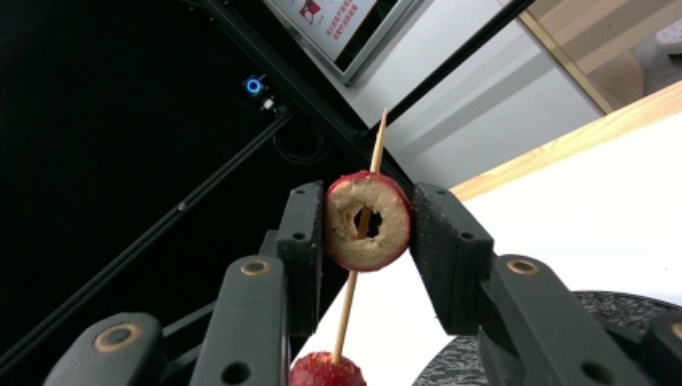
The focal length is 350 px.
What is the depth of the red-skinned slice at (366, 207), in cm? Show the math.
Physical size ≈ 3.0 cm
Opposite edges: (366, 171), (366, 271)
Size in pixels = 271 - 171 = 100 px
Distance from the camera = focal length × physical size / size in pixels = 350 × 3.0 / 100 = 10.5 cm
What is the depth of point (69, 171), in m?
1.106
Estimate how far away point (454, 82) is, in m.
1.569
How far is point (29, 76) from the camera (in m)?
1.102
